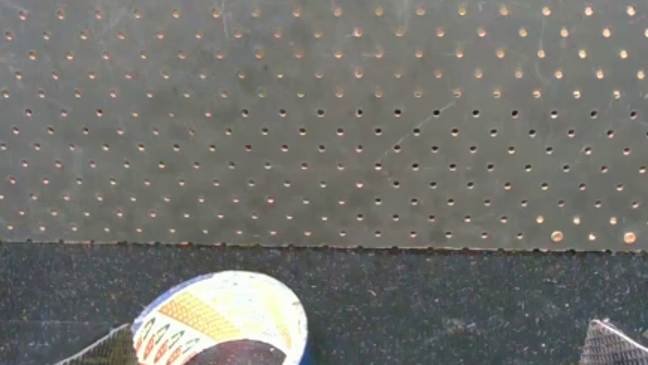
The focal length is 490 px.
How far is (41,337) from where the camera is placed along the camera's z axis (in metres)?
0.317

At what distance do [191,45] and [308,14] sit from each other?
0.268 feet

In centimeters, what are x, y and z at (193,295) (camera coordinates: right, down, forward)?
(-7.1, 6.2, 27.4)

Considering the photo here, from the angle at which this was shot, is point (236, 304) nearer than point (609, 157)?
Yes

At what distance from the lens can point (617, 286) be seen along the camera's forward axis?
316 millimetres

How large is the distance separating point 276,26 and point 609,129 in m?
0.228

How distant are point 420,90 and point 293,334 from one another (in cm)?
17.0

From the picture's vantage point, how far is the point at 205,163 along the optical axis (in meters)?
0.361

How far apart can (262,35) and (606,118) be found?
0.231m

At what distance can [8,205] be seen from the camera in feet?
1.301

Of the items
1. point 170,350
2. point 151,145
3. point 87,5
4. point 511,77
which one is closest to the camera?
point 170,350

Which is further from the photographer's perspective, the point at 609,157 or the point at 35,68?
the point at 35,68

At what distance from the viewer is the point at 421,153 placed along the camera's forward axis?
332 mm

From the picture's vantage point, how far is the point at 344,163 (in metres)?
0.344

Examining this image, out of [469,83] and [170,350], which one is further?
[469,83]

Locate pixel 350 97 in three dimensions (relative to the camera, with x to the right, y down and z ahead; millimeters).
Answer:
(18, -56, 325)

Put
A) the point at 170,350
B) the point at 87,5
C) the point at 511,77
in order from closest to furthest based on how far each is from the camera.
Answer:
the point at 170,350 < the point at 511,77 < the point at 87,5

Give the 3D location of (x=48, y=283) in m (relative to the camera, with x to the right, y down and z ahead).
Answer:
(-0.195, 0.072, 0.363)

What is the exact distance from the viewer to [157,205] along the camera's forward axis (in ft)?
1.248

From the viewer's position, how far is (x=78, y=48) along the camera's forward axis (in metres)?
0.342

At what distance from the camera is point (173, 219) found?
38.2 cm

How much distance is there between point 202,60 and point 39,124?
13.5 cm

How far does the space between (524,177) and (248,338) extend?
8.25 inches
